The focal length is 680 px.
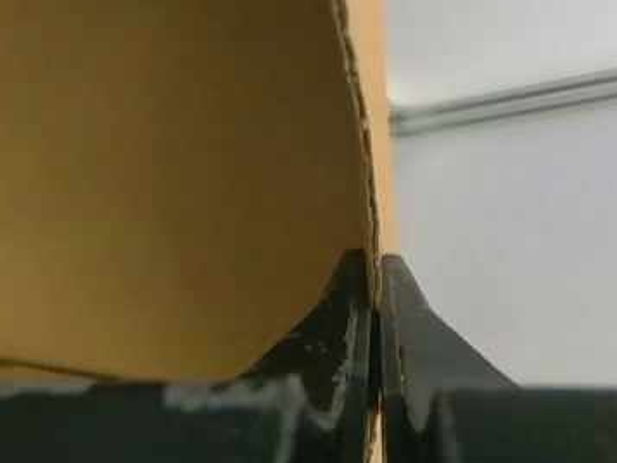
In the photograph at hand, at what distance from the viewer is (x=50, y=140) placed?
20.2 centimetres

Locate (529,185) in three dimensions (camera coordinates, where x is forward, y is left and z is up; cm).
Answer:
(76.9, -25.9, 5.3)

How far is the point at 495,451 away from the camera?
3.2 centimetres

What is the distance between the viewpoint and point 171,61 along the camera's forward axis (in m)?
0.17

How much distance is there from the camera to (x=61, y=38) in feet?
0.58

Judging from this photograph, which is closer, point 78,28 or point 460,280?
point 78,28

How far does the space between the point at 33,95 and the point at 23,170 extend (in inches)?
1.17

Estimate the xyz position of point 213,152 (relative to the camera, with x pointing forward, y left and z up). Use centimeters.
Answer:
(18.3, 2.5, 2.1)

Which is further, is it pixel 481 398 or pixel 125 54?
pixel 125 54

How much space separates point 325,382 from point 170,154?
12.5 centimetres

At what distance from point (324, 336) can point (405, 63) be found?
2.576ft

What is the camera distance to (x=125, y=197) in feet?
0.69

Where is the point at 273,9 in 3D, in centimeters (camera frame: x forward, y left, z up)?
(14.5, 0.7, 4.8)

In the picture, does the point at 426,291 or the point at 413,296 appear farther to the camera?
the point at 426,291

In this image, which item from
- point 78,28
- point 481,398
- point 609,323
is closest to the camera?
point 481,398

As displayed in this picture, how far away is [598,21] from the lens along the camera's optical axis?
0.70 meters

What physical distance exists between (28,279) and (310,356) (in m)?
0.19

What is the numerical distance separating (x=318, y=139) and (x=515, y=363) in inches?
22.89

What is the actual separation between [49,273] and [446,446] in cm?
22.9

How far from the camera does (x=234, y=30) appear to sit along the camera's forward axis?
0.507 ft

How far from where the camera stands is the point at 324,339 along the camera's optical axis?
3.66 inches

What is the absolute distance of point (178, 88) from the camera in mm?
174

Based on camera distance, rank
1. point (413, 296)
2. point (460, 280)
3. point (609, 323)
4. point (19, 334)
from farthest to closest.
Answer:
point (460, 280) > point (609, 323) > point (19, 334) > point (413, 296)
